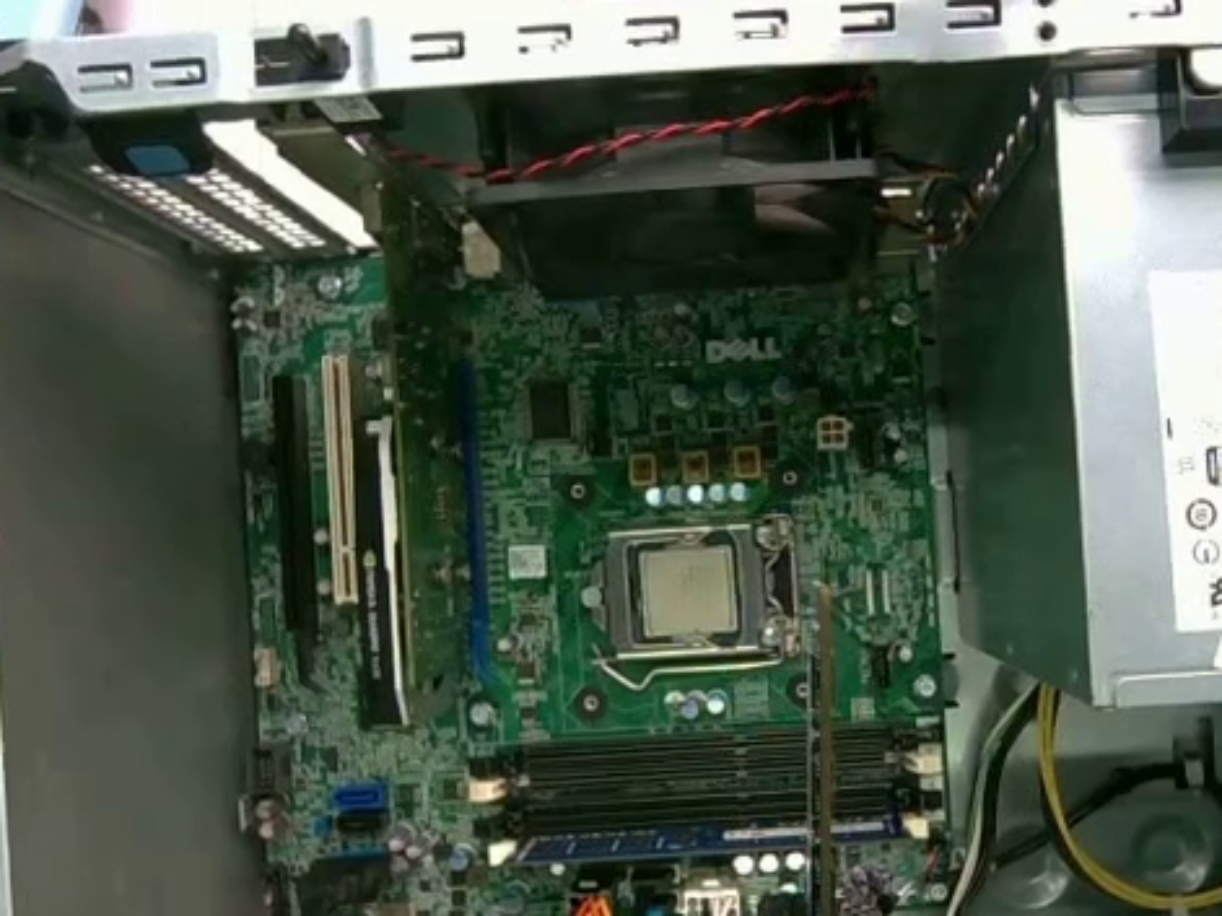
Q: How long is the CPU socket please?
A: 6.6 centimeters
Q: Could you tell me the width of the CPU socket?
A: 4.5 centimeters
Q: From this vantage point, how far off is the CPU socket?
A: 35.8 centimeters
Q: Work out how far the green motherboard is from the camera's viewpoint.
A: 36.4 centimeters
